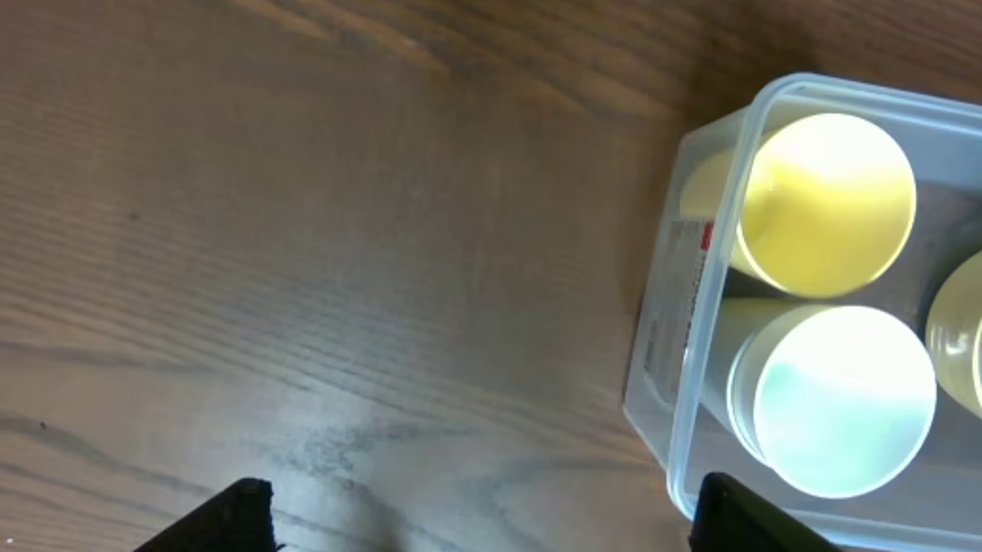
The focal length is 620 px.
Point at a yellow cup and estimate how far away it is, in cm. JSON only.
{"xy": [829, 203], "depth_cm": 28.9}
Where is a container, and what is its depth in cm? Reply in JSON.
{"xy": [977, 505], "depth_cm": 37.5}
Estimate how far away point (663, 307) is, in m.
0.300
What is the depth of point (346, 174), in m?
0.318
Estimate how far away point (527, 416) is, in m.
0.343
